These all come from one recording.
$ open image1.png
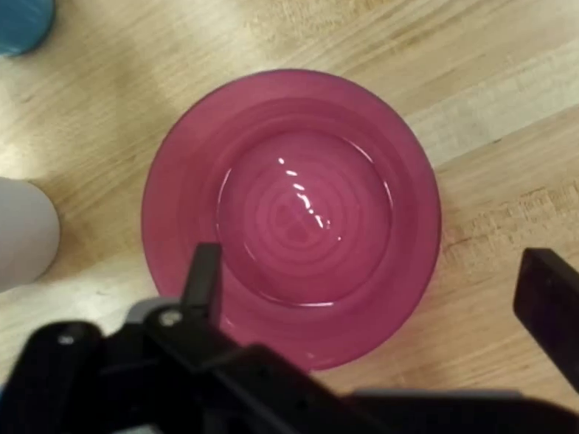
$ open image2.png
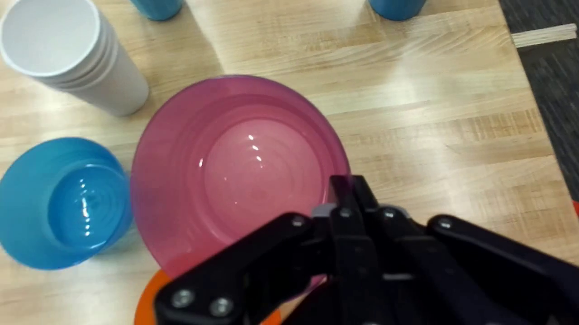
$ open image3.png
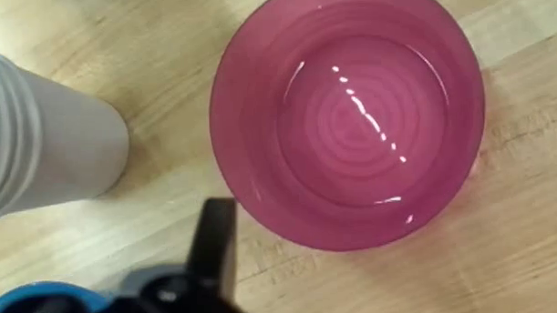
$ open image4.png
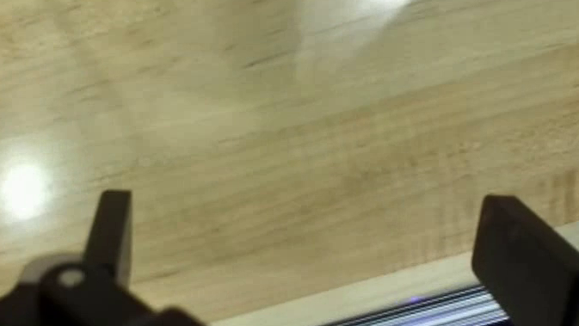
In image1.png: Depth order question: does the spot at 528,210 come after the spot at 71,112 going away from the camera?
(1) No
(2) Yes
(1)
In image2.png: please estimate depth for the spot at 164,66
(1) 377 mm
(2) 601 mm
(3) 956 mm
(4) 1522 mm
(1)
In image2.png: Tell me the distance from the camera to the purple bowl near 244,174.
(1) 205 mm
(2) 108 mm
(1)
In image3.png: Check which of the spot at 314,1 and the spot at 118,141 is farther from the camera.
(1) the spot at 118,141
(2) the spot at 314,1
(1)
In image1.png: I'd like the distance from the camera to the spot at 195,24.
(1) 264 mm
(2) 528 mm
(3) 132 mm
(1)
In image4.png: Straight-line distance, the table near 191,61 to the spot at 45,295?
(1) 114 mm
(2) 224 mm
(1)
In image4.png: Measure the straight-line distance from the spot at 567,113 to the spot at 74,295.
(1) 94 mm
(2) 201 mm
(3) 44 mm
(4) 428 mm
(2)
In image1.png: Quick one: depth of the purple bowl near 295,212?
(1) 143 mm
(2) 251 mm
(2)
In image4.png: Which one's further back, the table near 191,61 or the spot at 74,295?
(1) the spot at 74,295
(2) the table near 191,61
(2)
